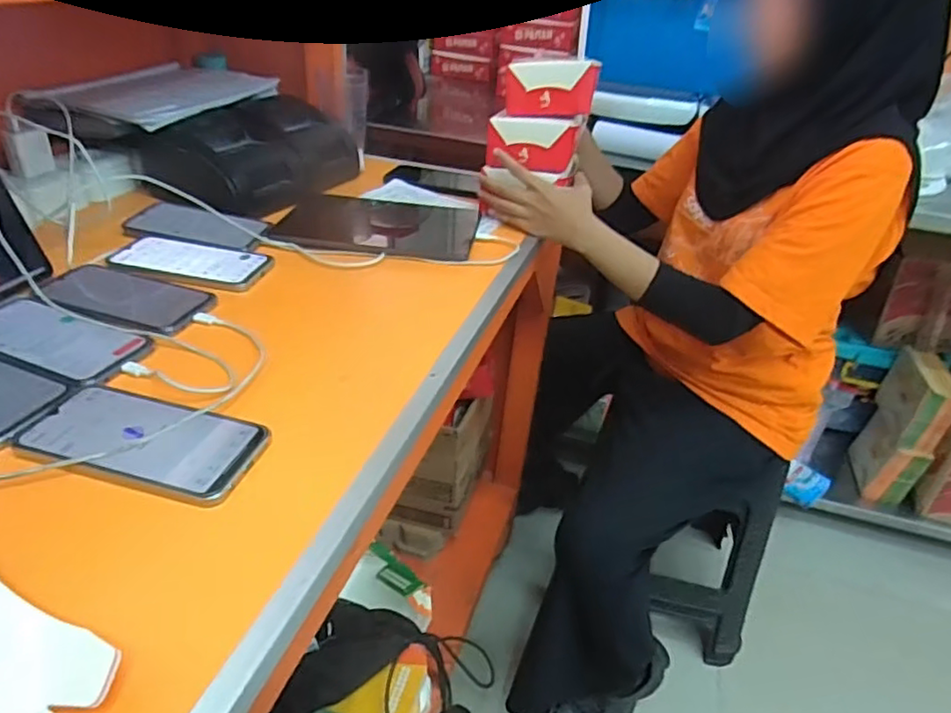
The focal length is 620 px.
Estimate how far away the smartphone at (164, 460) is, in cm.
46.4
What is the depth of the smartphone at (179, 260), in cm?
70.8
